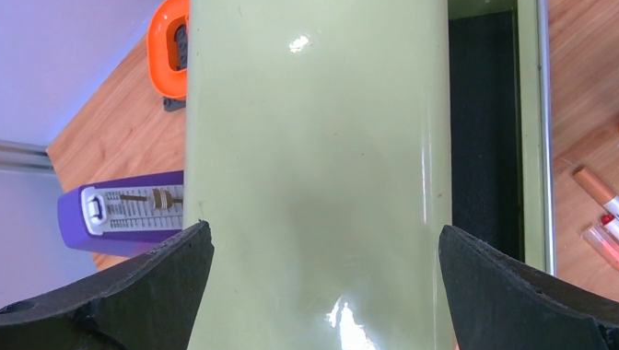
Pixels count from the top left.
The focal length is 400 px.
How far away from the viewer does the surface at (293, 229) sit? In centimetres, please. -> 20.1
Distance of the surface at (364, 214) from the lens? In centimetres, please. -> 19.0
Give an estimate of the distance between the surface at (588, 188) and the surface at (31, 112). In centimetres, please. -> 66.5
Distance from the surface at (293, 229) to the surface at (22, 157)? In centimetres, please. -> 58.3
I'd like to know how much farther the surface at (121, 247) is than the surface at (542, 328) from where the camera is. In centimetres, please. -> 21.7
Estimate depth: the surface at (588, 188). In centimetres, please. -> 30.0
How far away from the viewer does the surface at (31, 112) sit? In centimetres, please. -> 56.6
